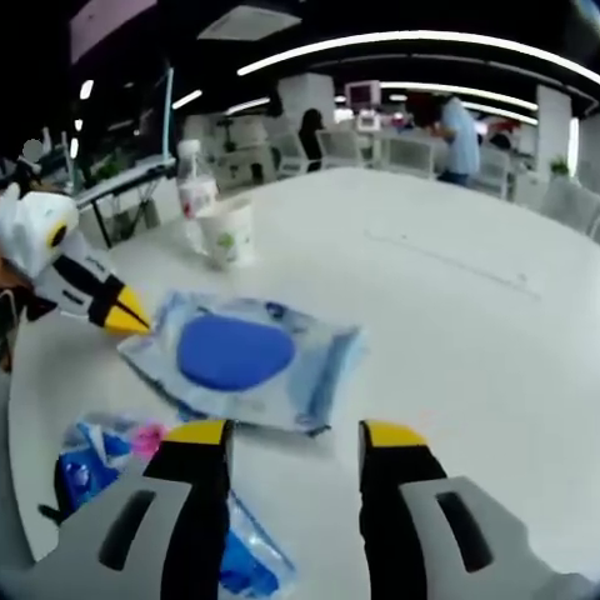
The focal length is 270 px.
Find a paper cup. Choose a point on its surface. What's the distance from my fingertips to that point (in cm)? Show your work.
Where the fingertips would meet: pixel (312, 412), depth ~ 12.8 cm
Paper cup: pixel (226, 221), depth ~ 30.0 cm
Forward = object depth - fingertip depth = 30.0 - 12.8 = 17.2 cm
Right of the fingertips ~ -8.7 cm
Down from the fingertips ~ -15.4 cm
Total distance = sqrt(forward**2 + right**2 + down**2) = sqrt(17.2**2 + (-8.7)**2 + (-15.4)**2) = 24.7 cm
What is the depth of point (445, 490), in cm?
4.9
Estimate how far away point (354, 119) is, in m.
2.818
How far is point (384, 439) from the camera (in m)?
0.081
